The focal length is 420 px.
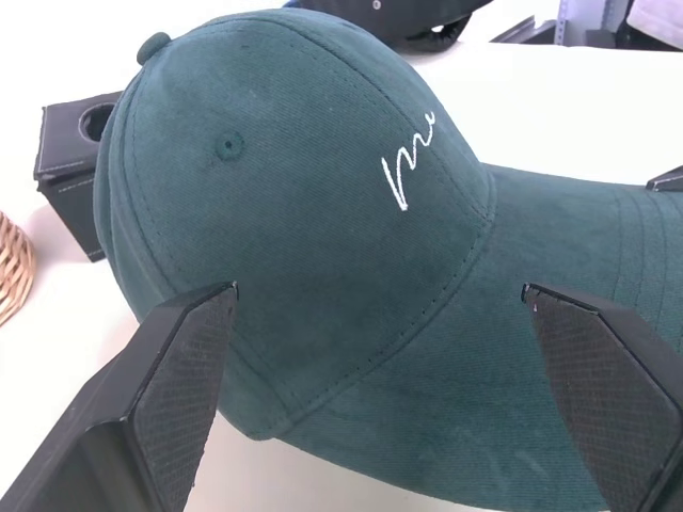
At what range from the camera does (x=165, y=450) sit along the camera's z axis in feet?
0.21

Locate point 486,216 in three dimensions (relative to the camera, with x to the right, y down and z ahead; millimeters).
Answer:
(47, -15, 137)

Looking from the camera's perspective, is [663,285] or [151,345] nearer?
[151,345]

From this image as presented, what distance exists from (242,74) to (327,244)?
0.182 ft

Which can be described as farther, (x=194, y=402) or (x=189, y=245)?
(x=189, y=245)

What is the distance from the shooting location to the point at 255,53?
0.12 metres

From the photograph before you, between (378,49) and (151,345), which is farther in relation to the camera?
(378,49)

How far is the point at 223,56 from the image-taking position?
12.3 centimetres

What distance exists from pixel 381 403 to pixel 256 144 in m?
0.08

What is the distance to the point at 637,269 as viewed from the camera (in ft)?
0.44

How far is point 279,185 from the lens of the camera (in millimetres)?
112

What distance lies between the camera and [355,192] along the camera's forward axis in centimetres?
11.5

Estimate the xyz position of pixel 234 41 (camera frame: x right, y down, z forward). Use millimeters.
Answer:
(-32, -66, 124)

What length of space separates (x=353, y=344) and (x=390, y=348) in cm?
1.1

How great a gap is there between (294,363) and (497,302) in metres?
0.06

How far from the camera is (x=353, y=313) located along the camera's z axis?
4.74 inches

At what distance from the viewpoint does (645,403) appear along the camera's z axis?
61mm

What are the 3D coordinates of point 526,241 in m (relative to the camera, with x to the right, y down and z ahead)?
(0.061, -0.006, 0.138)

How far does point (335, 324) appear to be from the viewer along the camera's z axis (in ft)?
0.39

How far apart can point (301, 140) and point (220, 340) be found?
5.8 cm
